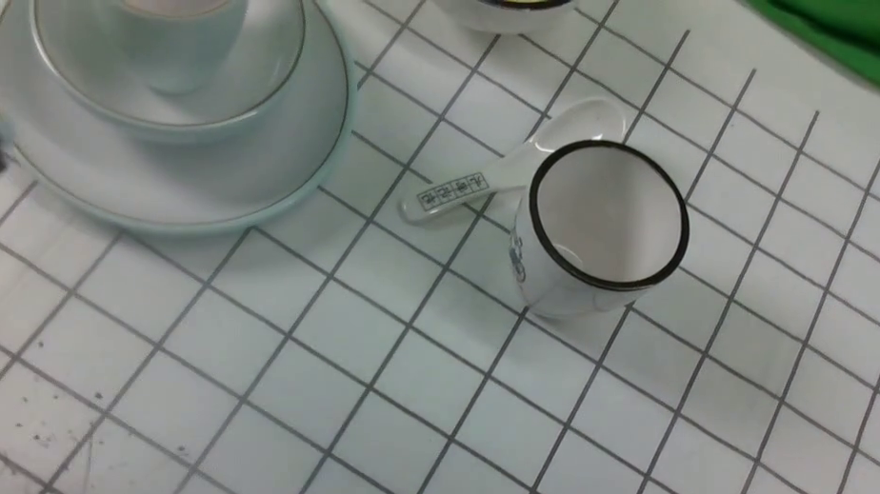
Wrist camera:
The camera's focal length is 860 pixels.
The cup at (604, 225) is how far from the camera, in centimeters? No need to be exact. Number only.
44
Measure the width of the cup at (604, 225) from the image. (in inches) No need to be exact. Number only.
3
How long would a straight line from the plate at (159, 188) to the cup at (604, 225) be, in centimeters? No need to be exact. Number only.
23
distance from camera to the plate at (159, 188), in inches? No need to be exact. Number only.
17
